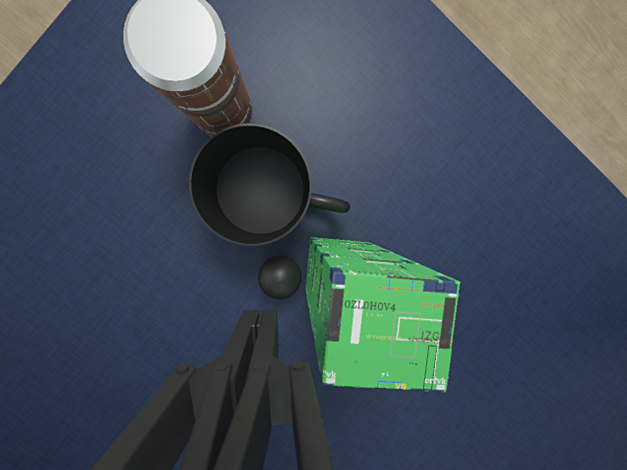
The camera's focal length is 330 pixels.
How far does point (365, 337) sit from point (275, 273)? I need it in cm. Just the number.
15

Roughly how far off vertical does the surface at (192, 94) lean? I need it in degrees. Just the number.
1

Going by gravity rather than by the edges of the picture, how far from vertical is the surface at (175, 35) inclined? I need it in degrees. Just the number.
90

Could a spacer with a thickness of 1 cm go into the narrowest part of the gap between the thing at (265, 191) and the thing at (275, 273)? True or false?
true

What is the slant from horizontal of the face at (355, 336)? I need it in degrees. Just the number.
0

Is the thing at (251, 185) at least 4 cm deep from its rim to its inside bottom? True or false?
true

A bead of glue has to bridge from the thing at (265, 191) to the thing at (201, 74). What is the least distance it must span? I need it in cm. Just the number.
1

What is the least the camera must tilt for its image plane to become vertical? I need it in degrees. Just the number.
84

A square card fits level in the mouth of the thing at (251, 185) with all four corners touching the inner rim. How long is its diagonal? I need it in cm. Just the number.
8

